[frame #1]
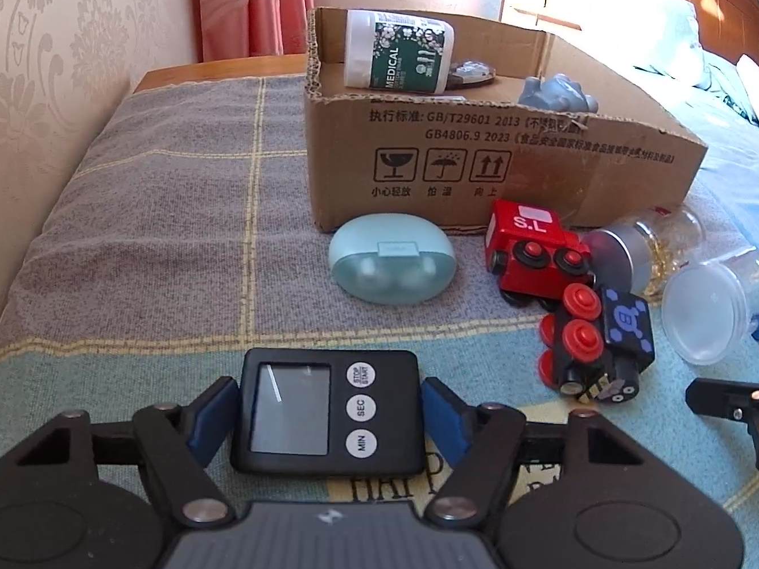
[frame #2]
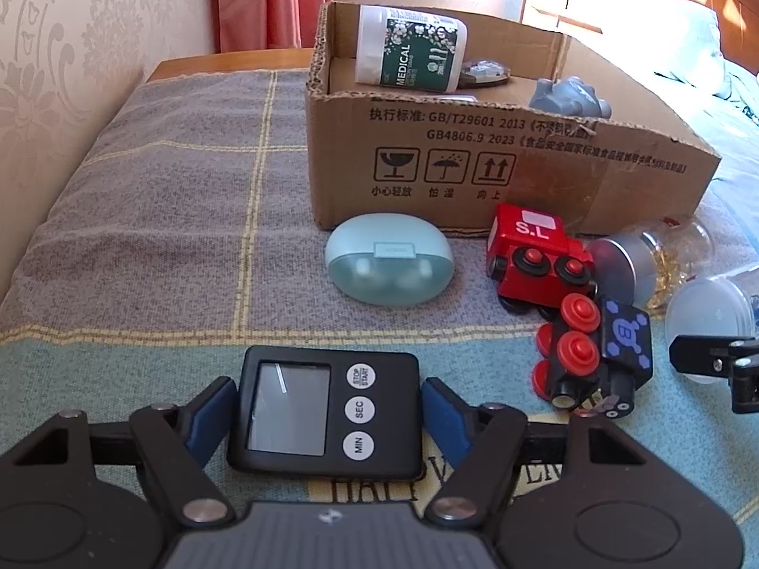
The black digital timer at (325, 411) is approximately 6.5 cm in width.
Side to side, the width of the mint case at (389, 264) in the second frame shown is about 5.8 cm.
